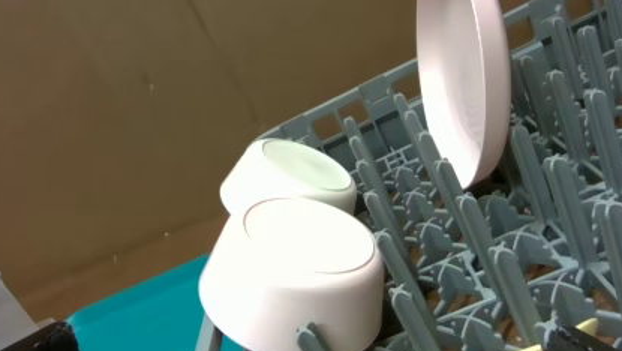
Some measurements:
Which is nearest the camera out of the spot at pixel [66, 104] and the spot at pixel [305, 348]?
The spot at pixel [305, 348]
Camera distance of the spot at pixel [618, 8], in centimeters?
Around 44.6 cm
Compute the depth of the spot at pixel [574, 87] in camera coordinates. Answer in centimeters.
Around 45.5 cm
